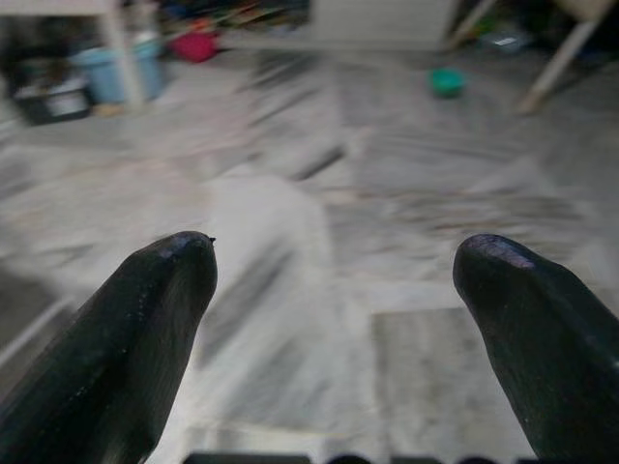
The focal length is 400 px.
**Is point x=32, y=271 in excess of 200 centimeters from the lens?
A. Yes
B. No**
B

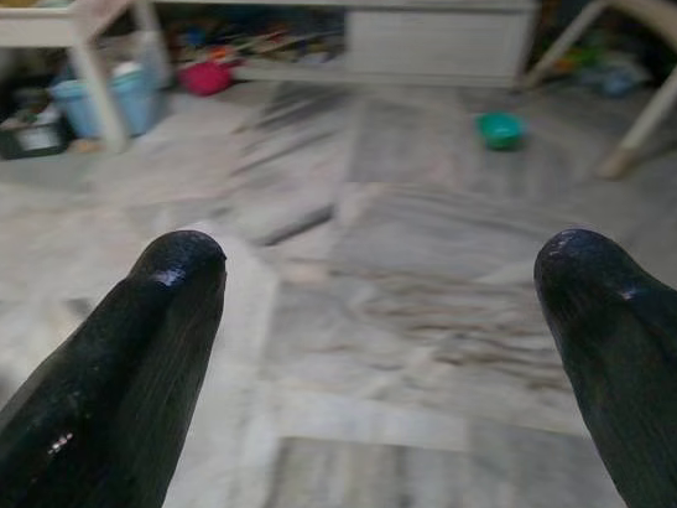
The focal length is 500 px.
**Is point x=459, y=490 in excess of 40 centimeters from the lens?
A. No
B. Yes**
B

